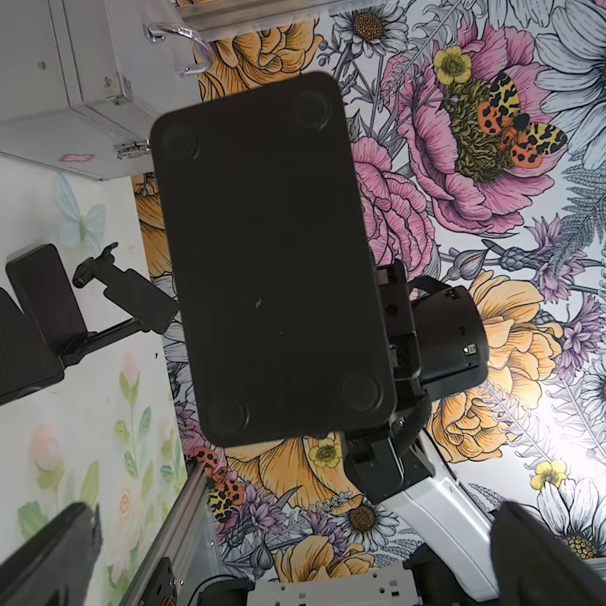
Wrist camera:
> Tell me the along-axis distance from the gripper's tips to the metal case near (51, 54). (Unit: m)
It's 0.287 meters.
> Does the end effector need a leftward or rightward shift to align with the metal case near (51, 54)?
I'm going with left.
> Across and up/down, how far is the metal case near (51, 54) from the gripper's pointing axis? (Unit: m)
Go 0.184 meters left and 0.099 meters up.
